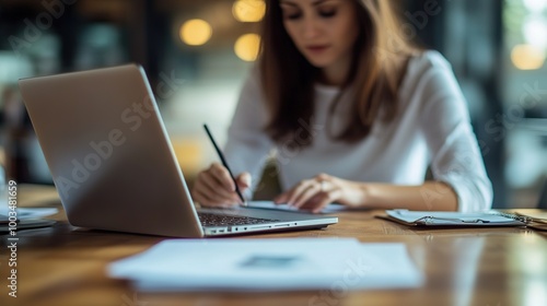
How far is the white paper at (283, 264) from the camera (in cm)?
61.0
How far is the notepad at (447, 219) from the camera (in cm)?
98.2
